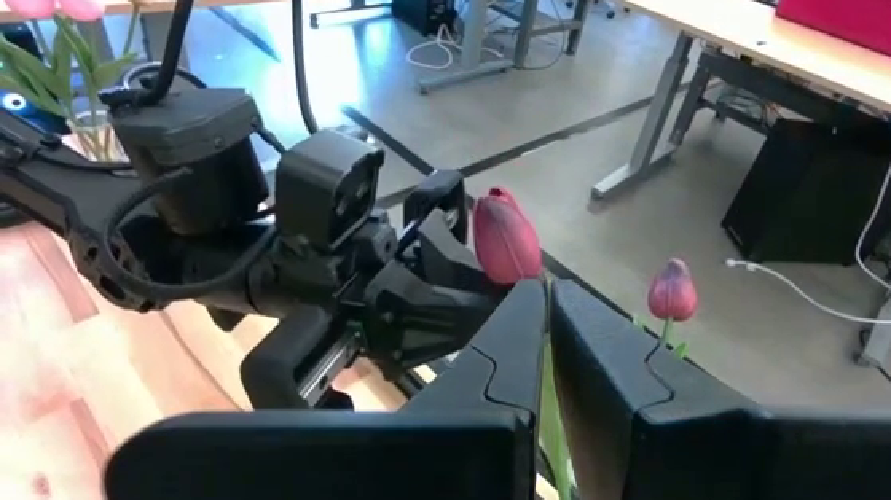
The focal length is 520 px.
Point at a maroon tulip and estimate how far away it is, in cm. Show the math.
Location: (671, 293)
Endpoints: (672, 258), (672, 320)
Span in the image = 320 − 258 = 62 px
Real span ≈ 4.4 cm
Depth = focal length × real span / span in the image = 520 × 4.4 / 62 = 36.9 cm
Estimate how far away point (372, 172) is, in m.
0.266
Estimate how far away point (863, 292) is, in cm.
215.4
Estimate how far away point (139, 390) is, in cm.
50.1
